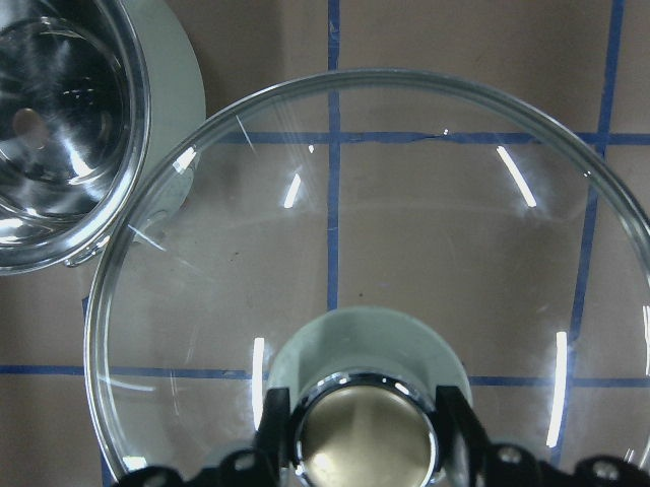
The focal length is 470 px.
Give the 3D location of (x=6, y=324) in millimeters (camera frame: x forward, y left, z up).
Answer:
(476, 331, -86)

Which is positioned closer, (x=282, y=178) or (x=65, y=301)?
(x=282, y=178)

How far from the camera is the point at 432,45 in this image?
398 mm

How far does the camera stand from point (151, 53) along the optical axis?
29.5 centimetres

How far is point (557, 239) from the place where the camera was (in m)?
0.429

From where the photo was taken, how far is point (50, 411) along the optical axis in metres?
0.497

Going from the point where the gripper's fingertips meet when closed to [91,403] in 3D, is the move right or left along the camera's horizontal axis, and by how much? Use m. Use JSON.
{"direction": "left", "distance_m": 0.117}

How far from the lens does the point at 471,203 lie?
42.8cm

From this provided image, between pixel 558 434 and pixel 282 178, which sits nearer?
pixel 282 178

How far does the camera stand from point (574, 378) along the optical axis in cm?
45.7

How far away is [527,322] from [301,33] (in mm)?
335

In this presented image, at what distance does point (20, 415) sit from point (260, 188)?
14.62 inches

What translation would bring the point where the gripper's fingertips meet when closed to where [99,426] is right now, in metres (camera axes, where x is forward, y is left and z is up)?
(0.048, 0.114, -0.023)

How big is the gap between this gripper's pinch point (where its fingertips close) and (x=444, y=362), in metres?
0.033

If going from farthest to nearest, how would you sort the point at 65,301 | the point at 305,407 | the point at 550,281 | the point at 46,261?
1. the point at 65,301
2. the point at 550,281
3. the point at 46,261
4. the point at 305,407

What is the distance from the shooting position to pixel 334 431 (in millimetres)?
138

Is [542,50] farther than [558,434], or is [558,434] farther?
[558,434]

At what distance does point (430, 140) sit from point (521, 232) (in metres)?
0.120

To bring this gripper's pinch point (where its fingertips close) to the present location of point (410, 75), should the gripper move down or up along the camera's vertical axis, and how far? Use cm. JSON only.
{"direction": "up", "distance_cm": 12.7}

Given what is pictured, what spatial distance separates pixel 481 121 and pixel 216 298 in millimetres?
279

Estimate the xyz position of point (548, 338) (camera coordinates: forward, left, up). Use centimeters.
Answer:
(44.9, -20.9, -9.4)

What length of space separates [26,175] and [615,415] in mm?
590

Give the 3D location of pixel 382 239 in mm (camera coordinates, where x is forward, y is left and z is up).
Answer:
(436, -48, 0)

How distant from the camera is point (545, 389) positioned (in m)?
0.461

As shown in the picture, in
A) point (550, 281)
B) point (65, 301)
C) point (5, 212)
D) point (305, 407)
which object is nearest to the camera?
point (305, 407)

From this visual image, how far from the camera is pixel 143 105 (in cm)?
29.2

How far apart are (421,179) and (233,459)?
0.350 metres
